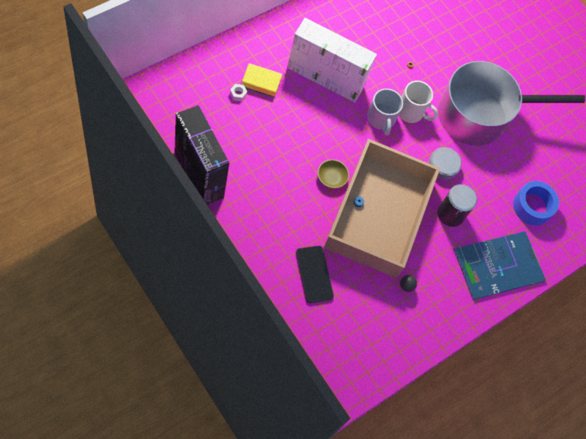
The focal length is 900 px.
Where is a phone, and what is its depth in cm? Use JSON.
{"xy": [314, 274], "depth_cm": 221.6}
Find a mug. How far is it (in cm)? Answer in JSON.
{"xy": [417, 102], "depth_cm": 246.2}
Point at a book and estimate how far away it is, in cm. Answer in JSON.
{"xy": [499, 265], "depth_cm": 229.3}
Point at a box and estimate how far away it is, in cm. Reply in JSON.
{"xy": [201, 154], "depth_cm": 208.9}
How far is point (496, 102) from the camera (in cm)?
249.9
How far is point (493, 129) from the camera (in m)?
2.352
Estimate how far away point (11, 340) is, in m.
2.863
